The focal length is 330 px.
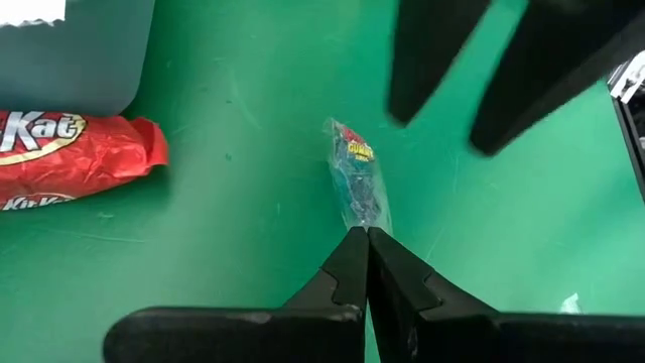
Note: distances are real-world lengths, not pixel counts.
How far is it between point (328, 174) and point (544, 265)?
123mm

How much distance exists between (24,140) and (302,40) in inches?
5.65

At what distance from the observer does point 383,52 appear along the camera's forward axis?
0.699 feet

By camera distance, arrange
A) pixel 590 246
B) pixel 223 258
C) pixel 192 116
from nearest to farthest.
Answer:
1. pixel 223 258
2. pixel 192 116
3. pixel 590 246

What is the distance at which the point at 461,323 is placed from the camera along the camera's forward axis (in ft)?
0.135

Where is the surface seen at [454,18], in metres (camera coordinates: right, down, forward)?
(0.029, -0.038, 0.074)

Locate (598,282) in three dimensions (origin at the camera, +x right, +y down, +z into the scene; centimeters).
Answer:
(14.7, 5.3, 17.4)

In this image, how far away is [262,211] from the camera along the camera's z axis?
0.428 feet

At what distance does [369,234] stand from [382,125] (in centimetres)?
9.5

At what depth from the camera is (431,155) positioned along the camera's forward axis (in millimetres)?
179

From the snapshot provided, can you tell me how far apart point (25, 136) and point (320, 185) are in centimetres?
10.0

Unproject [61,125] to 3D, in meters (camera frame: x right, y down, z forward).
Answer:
(-0.080, -0.018, 0.098)

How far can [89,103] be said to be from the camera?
108 millimetres

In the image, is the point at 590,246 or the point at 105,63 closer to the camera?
the point at 105,63

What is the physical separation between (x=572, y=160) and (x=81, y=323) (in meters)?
0.283

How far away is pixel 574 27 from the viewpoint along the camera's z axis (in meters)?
0.090

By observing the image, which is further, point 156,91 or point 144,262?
point 156,91

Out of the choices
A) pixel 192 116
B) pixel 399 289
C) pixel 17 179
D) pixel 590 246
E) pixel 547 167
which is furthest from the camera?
pixel 547 167

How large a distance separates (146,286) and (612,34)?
149mm

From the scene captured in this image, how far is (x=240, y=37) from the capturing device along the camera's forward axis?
0.577 feet

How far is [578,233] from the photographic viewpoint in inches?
7.45

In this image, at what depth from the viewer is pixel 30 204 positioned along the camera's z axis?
10.2 cm

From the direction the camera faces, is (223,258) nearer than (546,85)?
No
